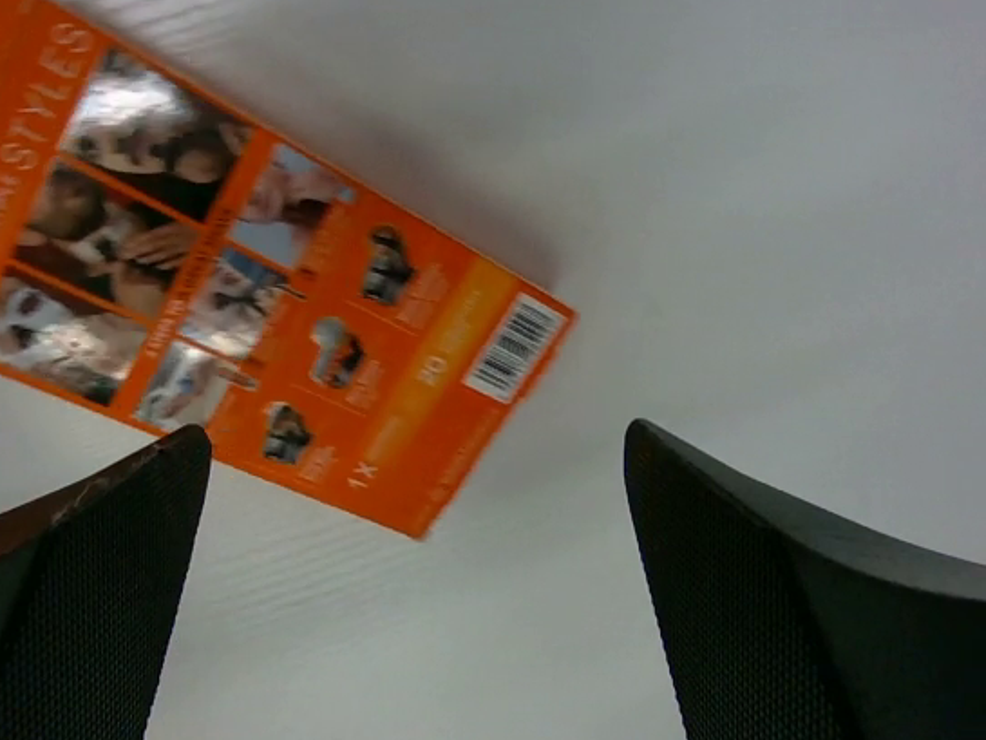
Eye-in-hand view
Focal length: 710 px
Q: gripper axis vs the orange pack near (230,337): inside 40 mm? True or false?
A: False.
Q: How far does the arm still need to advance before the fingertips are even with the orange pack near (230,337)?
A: Around 2 in to go.
